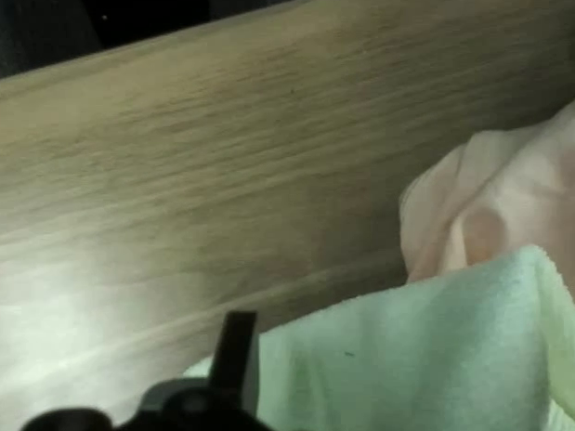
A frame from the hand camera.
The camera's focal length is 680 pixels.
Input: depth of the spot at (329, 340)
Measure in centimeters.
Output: Looks like 20.1 centimeters.
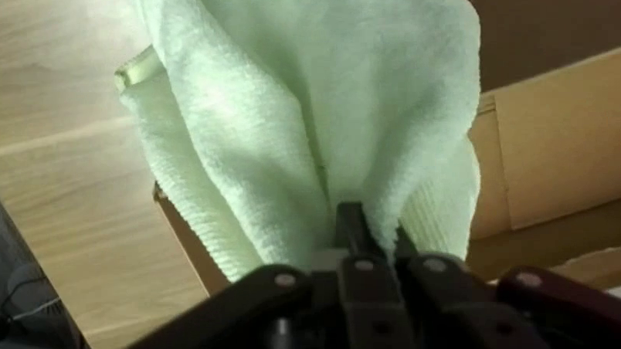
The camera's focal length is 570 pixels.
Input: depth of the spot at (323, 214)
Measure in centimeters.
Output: Looks like 17.1 centimeters.
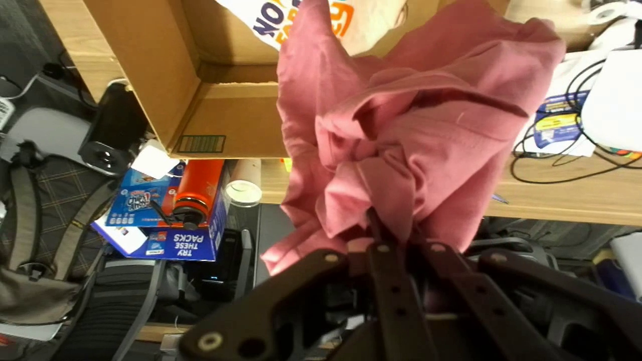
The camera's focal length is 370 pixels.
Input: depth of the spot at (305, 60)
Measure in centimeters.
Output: Looks like 20.0 centimeters.
